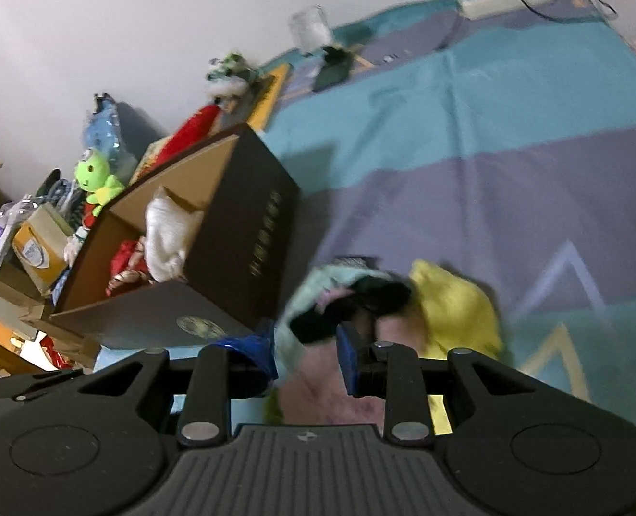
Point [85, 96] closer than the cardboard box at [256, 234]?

no

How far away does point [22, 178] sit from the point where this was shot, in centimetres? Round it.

125 centimetres

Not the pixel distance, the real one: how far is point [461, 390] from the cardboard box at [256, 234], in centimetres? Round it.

27 centimetres

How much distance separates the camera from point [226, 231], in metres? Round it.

0.29 metres

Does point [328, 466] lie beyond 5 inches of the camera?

no

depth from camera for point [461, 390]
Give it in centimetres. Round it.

8 centimetres

